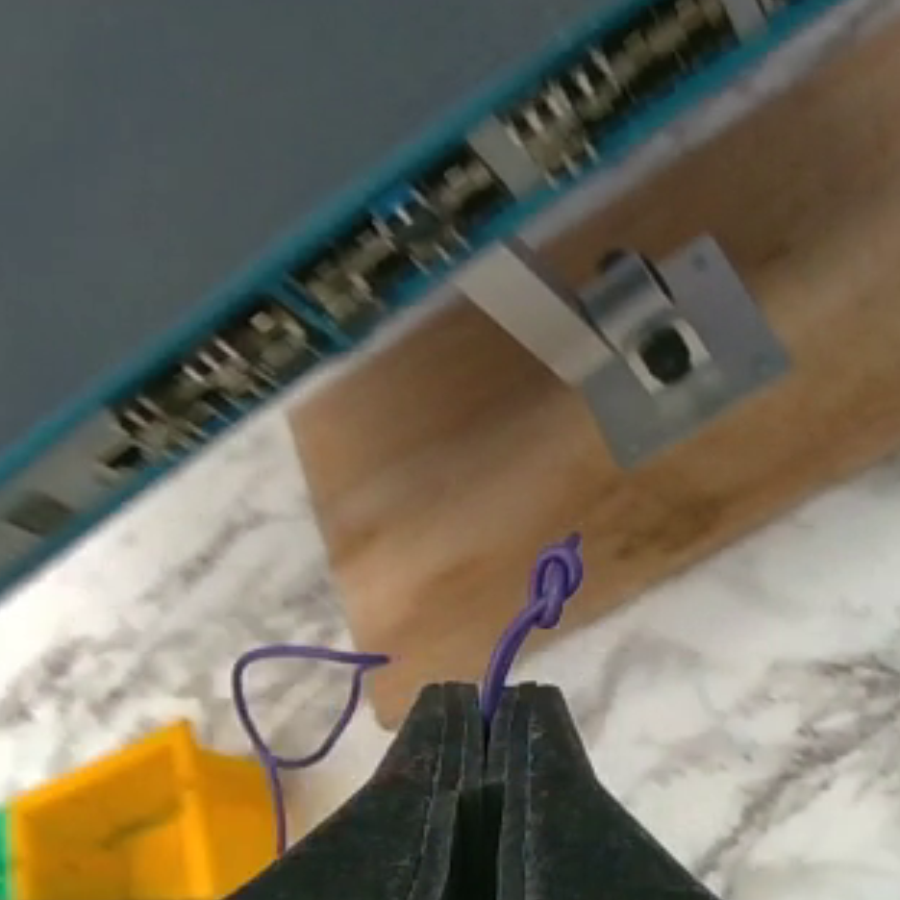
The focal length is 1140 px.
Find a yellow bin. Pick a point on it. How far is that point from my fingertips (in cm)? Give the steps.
Where the fingertips would meet: pixel (497, 715), depth ≈ 14.9 cm
Yellow bin: pixel (194, 835), depth ≈ 53.4 cm
Forward = object depth − fingertip depth = 53.4 − 14.9 = 38.5 cm
Right of the fingertips ≈ -15.9 cm
Down from the fingertips ≈ 10.8 cm
Total distance = √(forward² + right² + down²) = √(38.5² + (-15.9)² + 10.8²) = 43.0 cm
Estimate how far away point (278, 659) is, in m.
0.649
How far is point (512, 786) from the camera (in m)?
0.105
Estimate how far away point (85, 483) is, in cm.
33.8
